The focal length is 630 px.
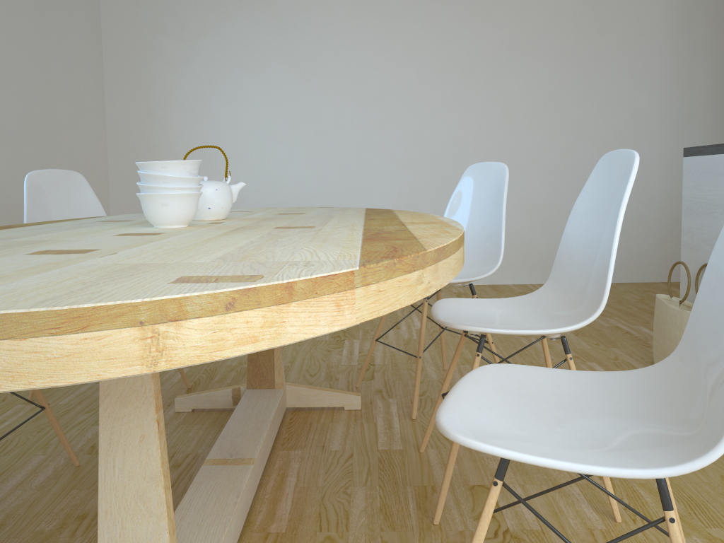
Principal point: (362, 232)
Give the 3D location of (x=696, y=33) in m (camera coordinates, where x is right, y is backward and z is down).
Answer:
(2.56, -4.80, -1.52)

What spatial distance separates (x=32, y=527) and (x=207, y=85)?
3.84 m

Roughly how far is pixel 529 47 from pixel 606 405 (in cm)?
425

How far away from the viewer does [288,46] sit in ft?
15.9

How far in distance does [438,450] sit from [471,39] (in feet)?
12.0

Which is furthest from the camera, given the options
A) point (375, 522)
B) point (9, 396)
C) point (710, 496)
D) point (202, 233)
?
point (9, 396)

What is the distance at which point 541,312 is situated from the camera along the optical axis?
1743 millimetres

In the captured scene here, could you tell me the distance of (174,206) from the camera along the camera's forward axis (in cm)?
143

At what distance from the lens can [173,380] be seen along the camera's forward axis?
2666mm

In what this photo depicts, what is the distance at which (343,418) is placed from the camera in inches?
86.4

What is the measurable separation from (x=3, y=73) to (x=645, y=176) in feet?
14.7

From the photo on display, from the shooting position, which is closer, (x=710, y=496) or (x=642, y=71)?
(x=710, y=496)

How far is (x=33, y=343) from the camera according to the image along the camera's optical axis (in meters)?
0.51

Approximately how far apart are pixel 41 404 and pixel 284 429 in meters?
0.75

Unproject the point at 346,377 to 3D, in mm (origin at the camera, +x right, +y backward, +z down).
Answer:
(-64, -2655, 619)

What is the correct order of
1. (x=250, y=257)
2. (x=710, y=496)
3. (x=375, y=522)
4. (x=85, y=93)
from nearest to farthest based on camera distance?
(x=250, y=257)
(x=375, y=522)
(x=710, y=496)
(x=85, y=93)

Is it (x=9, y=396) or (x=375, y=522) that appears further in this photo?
(x=9, y=396)

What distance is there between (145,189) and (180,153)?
143 inches

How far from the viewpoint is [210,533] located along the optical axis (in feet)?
4.31

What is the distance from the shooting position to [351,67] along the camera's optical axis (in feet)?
15.9

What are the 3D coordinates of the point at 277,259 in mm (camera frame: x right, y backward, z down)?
(-110, -816, 36)

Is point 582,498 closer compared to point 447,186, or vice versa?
point 582,498

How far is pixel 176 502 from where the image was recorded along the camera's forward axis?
5.37 feet
